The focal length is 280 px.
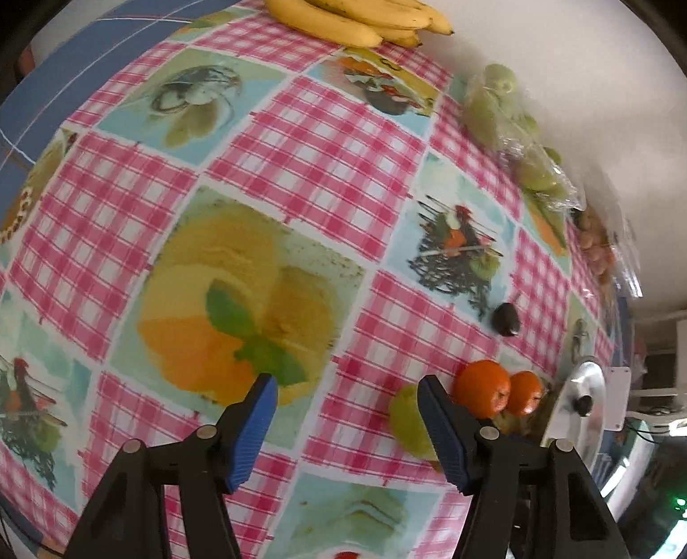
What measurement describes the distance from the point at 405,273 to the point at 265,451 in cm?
13.9

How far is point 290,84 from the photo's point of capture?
180mm

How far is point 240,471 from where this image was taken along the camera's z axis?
0.055 metres

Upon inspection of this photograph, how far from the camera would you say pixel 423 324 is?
6.86 inches

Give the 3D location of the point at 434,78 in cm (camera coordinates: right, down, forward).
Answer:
(11.1, -25.2, 26.0)

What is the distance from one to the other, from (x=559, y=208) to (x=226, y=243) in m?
0.346

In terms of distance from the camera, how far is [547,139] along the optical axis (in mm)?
272

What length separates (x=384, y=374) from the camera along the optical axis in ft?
0.518

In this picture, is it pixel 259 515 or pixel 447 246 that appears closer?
pixel 259 515

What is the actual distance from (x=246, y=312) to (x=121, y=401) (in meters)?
0.092

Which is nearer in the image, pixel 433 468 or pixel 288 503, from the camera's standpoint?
pixel 288 503

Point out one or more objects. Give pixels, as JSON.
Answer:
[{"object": "bananas", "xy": [353, 13]}]

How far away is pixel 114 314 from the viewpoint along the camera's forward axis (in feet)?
0.366

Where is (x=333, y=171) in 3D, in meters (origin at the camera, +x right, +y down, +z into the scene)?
(-0.007, -0.073, 0.175)

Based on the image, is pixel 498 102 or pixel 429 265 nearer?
pixel 429 265

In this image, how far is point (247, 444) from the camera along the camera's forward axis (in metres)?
0.065

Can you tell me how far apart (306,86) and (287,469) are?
272mm

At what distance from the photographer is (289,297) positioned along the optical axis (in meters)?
0.149
